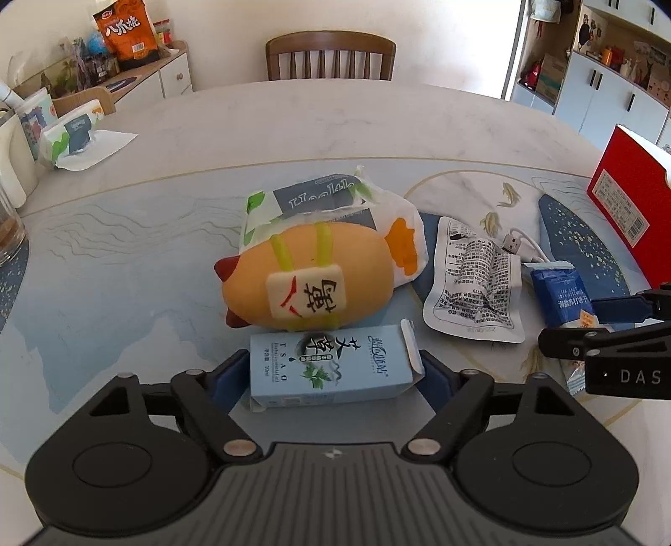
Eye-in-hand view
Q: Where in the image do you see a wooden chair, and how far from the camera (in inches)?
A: [331, 43], 34 in
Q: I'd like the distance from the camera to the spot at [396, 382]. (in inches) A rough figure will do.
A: 5 in
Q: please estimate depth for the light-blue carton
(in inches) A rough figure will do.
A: 5 in
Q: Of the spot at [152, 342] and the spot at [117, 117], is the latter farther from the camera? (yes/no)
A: Yes
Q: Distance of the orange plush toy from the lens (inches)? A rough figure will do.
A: 5 in
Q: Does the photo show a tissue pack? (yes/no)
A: Yes
